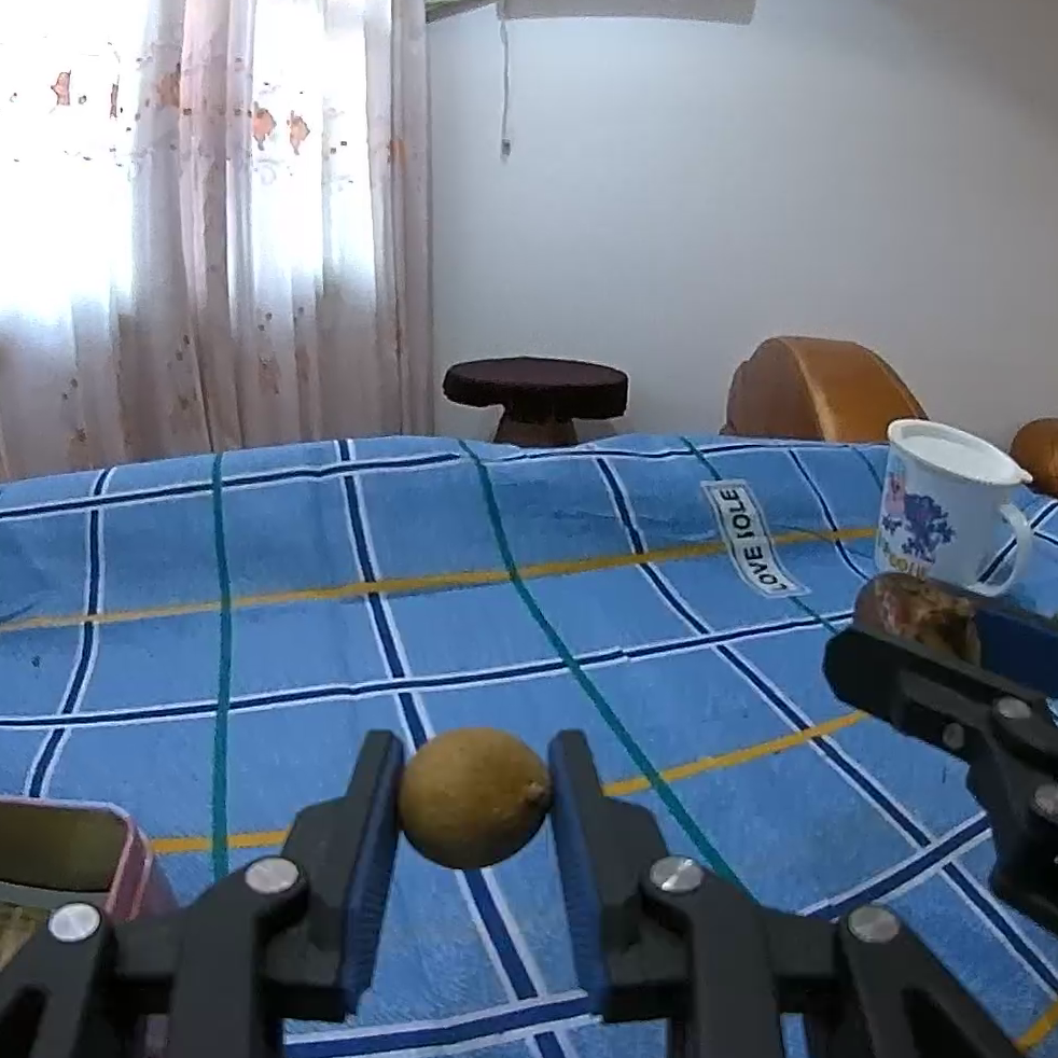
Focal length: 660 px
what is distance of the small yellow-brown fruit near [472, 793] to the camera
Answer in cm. 10.2 centimeters
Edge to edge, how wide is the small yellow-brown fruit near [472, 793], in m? 0.025 meters
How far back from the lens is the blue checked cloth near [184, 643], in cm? 30.3 centimeters
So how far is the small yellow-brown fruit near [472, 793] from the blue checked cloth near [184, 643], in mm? 247 millimeters
